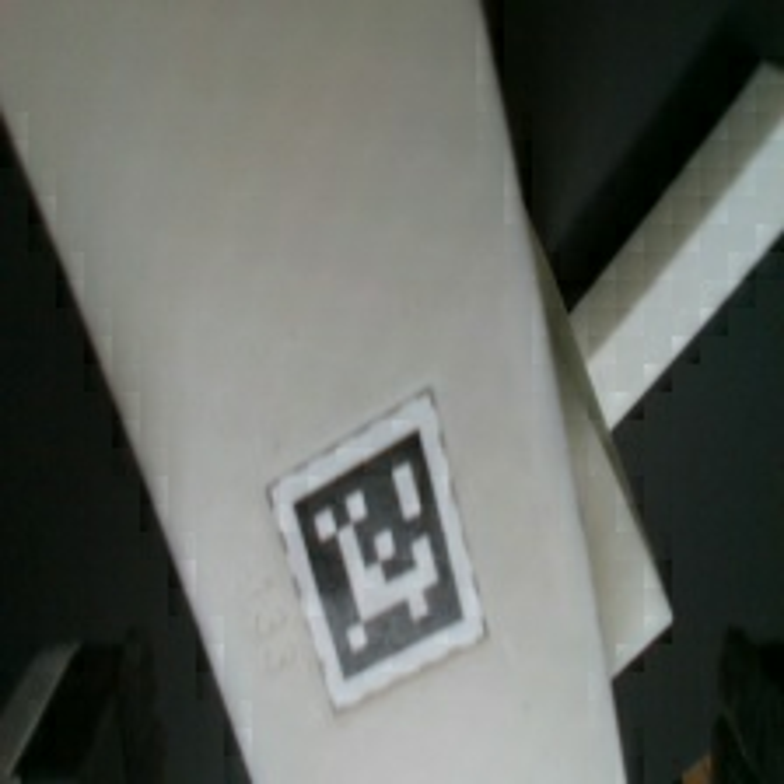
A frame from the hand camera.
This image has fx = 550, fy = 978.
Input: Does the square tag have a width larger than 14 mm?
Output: yes
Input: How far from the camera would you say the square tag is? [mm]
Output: 82
